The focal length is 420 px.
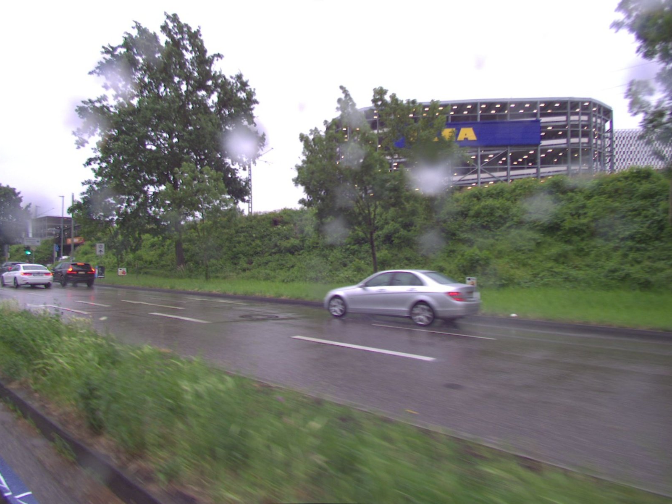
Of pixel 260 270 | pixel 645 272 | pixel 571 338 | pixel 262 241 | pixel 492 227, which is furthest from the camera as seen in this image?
pixel 262 241

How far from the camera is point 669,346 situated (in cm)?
979

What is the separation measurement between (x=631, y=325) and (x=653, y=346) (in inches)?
23.8

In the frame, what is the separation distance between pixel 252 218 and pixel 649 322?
37651 mm

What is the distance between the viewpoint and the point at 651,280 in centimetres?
1545

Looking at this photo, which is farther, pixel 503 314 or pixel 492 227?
pixel 492 227

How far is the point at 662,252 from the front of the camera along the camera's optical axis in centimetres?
1750

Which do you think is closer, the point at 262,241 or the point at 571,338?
the point at 571,338

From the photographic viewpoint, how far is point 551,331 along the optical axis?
10951 mm

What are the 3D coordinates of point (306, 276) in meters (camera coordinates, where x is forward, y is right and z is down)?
(26.41, -1.87, 1.52)

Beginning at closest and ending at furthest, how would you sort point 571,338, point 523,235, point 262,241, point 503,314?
1. point 503,314
2. point 571,338
3. point 523,235
4. point 262,241

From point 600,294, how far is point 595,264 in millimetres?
4834

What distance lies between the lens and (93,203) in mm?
35346

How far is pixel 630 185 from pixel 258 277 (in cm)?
2256

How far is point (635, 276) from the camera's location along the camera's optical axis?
1576 centimetres

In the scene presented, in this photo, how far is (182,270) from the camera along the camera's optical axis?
1460 inches

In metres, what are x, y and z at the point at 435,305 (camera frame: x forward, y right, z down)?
(10.41, 2.44, 1.28)

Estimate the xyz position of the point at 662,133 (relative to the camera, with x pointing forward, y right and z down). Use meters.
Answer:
(12.19, 9.21, -3.27)

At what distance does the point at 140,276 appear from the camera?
130 ft

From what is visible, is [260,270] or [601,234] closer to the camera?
[601,234]

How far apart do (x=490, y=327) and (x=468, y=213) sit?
1860cm

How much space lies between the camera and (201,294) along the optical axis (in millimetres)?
21684

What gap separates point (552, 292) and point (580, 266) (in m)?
4.31
